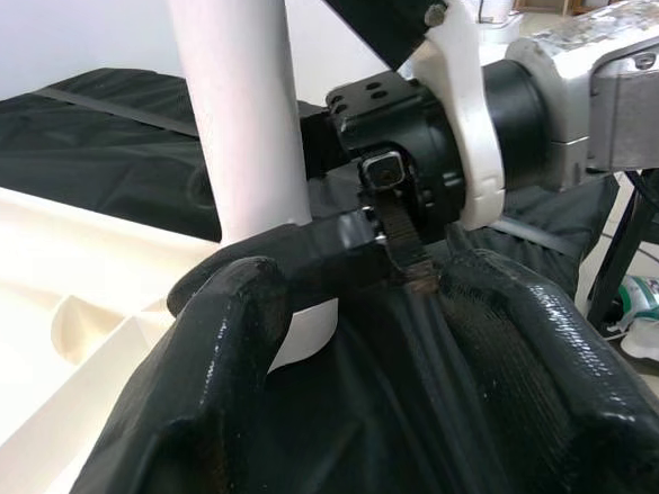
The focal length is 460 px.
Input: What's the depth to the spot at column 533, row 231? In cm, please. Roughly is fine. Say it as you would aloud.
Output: thirty centimetres
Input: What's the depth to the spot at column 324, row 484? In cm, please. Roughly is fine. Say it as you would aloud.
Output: sixteen centimetres
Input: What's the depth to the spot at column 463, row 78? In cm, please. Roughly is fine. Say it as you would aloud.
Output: thirteen centimetres
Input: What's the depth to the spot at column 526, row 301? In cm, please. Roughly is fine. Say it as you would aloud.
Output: seven centimetres
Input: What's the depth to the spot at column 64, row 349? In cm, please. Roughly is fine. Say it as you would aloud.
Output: twenty centimetres
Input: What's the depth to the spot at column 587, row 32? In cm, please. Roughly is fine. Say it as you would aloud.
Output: fifteen centimetres
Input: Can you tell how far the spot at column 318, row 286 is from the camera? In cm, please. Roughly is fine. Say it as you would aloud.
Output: fourteen centimetres
